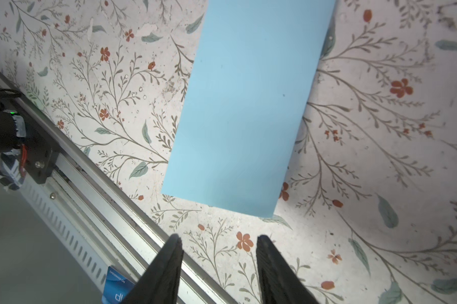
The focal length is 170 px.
In the photo, does the paper at (260,44) appear to the left of the hand? (Y/N)
Answer: N
Based on the hand-eye camera, up or down to aim at the paper at (260,44)?
Answer: Shift up.
The paper at (260,44) — how far ahead of the fingertips along the approach axis? In centimeters, please.
Answer: Around 9.4 centimeters forward.
